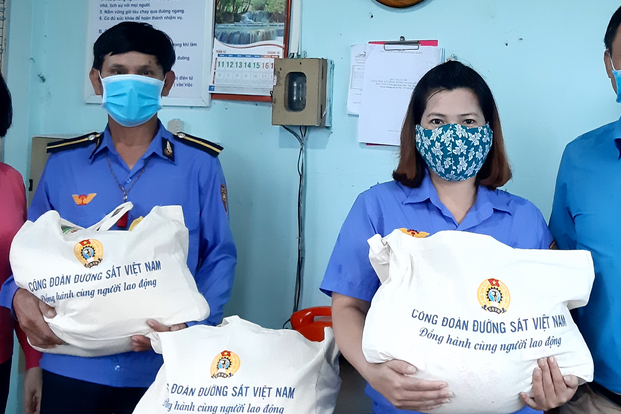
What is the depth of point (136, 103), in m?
1.967
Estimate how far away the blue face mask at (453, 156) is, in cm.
181.0
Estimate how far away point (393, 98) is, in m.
2.710
